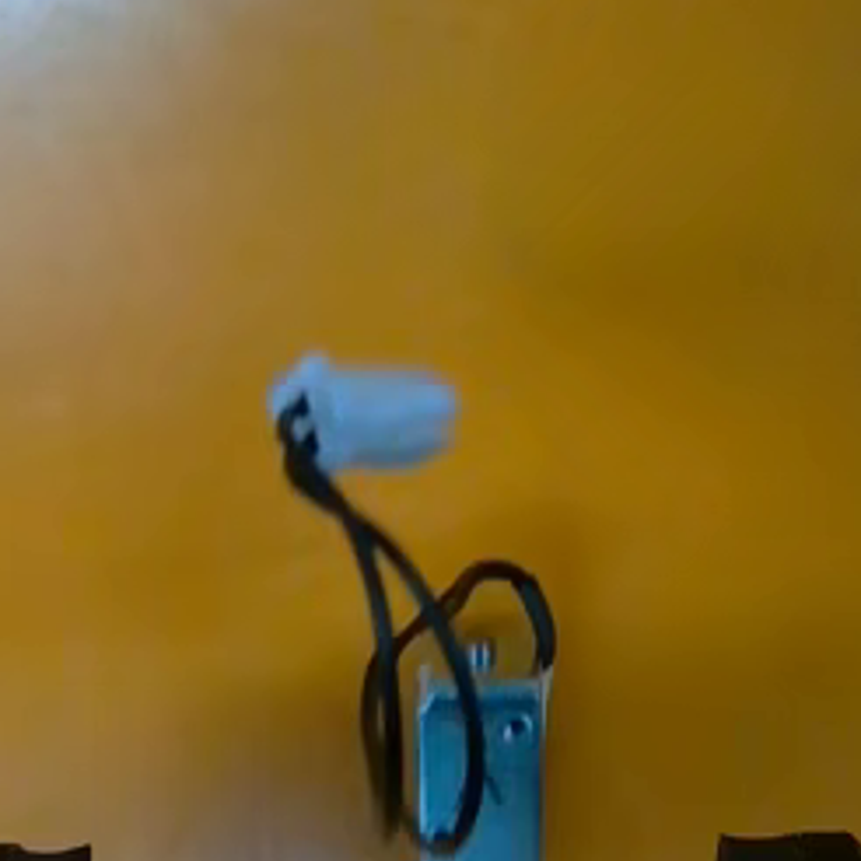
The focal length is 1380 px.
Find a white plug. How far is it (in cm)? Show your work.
Location: (334, 418)
Endpoints: (272, 405), (448, 435)
Apparent span = sqrt((448 - 272)^2 + (435 - 405)^2) = 179 px
Real span ≈ 1.5 cm
Depth = focal length * real span / apparent span = 1380 * 1.5 / 179 = 11.6 cm
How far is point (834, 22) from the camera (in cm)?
11.0
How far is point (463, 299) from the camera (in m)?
0.116
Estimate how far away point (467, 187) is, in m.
0.114
